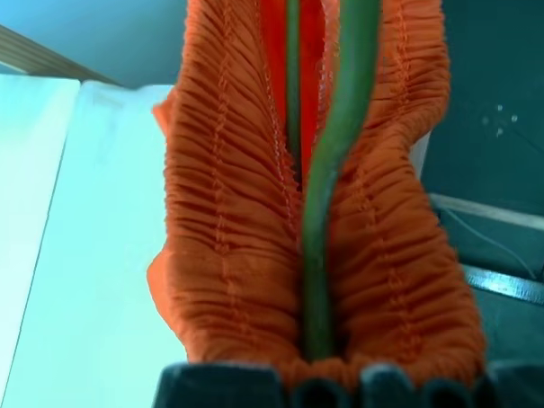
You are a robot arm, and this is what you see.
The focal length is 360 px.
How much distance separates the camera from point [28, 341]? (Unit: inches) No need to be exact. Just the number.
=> 17
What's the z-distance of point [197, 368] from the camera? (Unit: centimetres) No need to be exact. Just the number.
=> 6
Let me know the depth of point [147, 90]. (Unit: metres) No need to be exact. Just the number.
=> 0.41
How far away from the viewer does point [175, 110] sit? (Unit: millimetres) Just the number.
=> 103
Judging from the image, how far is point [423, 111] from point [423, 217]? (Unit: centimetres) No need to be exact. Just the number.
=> 4
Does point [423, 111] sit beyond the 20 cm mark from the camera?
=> no
